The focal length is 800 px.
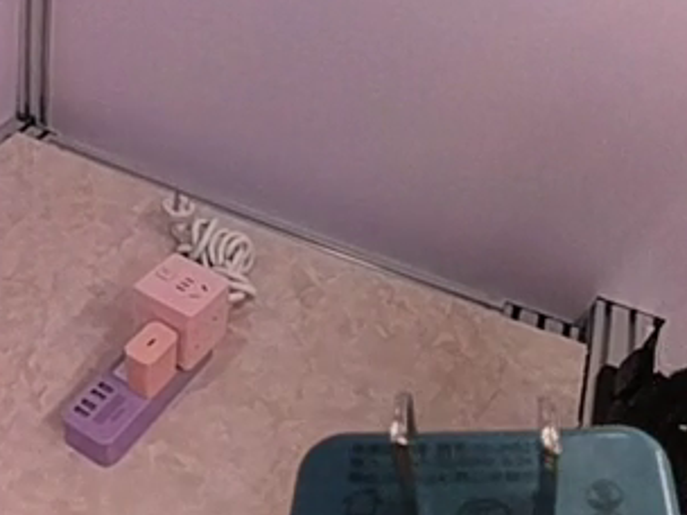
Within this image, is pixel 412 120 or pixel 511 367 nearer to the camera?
pixel 511 367

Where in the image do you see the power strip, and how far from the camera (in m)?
(111, 403), 0.604 m

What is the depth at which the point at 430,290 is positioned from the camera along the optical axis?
83.3 cm

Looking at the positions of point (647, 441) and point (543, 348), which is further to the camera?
point (543, 348)

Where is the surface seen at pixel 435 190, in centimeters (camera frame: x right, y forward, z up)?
(9.9, 85.8, 7.2)

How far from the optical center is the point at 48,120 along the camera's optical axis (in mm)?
997

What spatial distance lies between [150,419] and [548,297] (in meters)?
0.474

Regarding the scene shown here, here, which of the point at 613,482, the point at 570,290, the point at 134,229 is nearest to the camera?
the point at 613,482

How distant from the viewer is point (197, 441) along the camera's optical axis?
2.068 ft

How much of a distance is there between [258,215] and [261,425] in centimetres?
34.2

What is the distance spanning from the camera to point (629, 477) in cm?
7.7

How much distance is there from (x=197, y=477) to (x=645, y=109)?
0.530 meters

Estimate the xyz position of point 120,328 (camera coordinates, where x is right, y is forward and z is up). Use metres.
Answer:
(-0.203, 0.710, -0.065)

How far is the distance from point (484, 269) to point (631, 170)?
0.684 ft

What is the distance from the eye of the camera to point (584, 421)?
722 millimetres

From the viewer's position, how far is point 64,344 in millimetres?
679

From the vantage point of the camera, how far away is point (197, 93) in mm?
896

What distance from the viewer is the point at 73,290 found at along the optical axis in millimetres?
731
